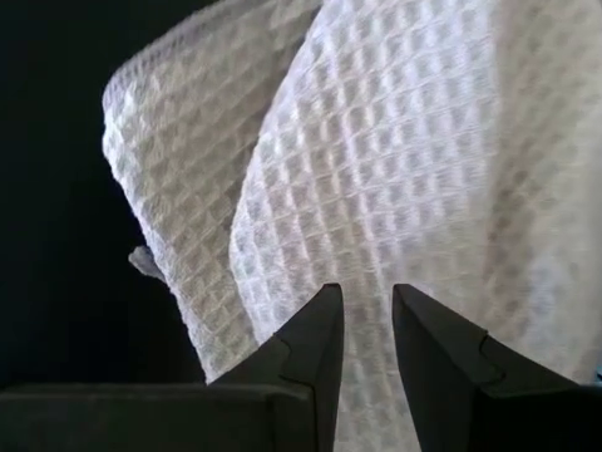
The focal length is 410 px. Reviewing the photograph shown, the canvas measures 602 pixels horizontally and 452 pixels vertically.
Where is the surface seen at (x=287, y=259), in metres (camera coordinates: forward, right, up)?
(0.121, -0.004, -0.010)

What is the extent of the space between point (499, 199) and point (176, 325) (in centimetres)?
12.9

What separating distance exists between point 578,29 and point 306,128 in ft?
0.300

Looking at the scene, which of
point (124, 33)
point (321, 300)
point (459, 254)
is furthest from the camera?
point (124, 33)

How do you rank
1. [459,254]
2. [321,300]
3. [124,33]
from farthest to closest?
[124,33], [459,254], [321,300]

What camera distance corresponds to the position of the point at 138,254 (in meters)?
0.152

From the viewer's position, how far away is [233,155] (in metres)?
0.126

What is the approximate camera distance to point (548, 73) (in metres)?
0.121

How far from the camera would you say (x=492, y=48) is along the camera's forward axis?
106 millimetres

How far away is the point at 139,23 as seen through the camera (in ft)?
0.441

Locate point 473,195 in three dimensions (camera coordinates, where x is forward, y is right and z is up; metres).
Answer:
(0.111, 0.049, 0.009)

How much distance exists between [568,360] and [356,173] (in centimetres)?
8.8

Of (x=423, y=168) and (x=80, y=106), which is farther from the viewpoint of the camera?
(x=80, y=106)

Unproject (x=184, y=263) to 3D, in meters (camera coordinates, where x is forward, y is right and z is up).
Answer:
(0.129, -0.036, -0.012)

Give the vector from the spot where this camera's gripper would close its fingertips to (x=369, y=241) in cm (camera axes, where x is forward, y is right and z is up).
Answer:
(0.8, 0.1, 1.6)

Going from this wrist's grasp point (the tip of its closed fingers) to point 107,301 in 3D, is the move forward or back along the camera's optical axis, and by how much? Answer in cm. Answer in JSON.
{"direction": "forward", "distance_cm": 5.0}

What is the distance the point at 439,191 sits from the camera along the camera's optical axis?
0.364ft

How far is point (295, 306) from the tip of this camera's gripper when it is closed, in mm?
25

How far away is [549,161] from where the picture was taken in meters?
0.120

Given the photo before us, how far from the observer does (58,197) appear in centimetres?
14.5

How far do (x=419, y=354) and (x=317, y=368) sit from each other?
27 mm

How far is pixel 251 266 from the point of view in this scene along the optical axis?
0.124m

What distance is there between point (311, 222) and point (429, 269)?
0.037 meters

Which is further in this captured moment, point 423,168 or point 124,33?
point 124,33

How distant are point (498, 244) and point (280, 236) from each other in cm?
6.8

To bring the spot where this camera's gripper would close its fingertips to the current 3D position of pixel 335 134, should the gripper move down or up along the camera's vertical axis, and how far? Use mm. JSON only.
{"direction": "up", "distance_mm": 46}
